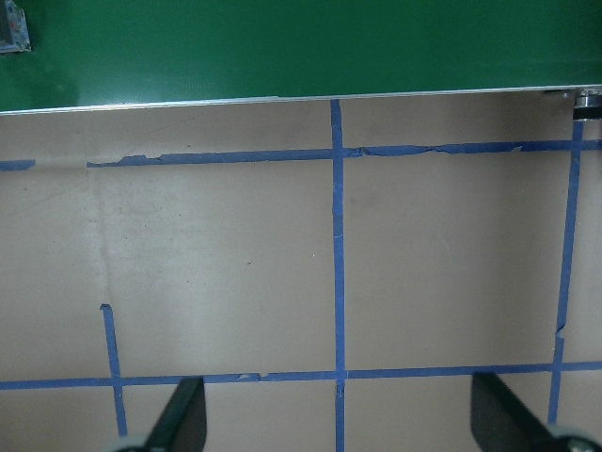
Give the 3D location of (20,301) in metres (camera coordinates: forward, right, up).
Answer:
(0.458, -0.303, -0.083)

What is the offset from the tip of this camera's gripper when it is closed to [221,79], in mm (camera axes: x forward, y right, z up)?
(189, -79, 175)

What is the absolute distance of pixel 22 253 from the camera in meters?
0.448

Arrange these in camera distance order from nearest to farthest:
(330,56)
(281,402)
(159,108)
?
1. (330,56)
2. (159,108)
3. (281,402)

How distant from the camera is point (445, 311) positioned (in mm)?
462

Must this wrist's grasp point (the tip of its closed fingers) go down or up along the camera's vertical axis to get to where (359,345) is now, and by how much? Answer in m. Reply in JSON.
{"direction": "down", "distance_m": 0.071}

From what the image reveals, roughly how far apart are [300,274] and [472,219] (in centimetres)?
18.5

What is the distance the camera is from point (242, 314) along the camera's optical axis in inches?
18.18

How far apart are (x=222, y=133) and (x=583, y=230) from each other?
380 mm

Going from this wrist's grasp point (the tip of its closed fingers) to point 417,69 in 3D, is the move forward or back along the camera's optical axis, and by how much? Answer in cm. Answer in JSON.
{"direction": "forward", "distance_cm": 18.7}

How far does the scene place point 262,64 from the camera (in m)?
0.347

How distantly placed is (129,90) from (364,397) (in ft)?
1.268

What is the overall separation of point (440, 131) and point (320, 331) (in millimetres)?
240

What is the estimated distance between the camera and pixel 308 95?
0.349 meters

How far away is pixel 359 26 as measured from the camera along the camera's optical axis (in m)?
0.342

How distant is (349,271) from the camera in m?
0.454

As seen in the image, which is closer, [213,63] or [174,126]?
[213,63]

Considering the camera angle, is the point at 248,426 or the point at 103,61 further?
the point at 248,426

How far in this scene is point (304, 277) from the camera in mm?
455

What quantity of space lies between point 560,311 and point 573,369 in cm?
7.2

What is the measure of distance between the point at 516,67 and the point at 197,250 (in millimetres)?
335

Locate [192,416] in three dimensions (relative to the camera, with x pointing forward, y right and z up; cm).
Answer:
(12.9, -3.4, -5.7)

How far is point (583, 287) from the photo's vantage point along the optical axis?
0.457 m

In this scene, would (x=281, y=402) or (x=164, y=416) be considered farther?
(x=281, y=402)

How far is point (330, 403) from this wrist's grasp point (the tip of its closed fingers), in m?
0.351

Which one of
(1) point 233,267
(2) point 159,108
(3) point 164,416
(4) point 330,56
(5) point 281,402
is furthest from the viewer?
(5) point 281,402

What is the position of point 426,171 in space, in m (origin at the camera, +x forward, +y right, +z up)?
(0.434, 0.120, 0.051)
